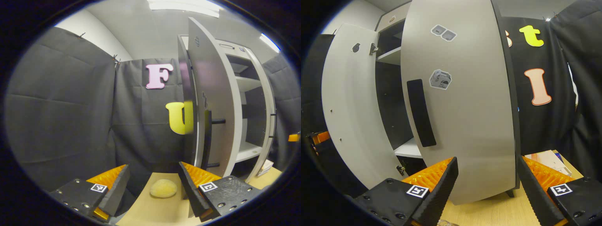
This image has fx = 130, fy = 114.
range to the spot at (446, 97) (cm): 29.9
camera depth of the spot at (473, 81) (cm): 29.0
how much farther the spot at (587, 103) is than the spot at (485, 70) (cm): 16.1
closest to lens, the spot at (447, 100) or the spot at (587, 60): spot at (447, 100)
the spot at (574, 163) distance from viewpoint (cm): 54.1
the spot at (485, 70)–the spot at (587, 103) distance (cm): 83.2
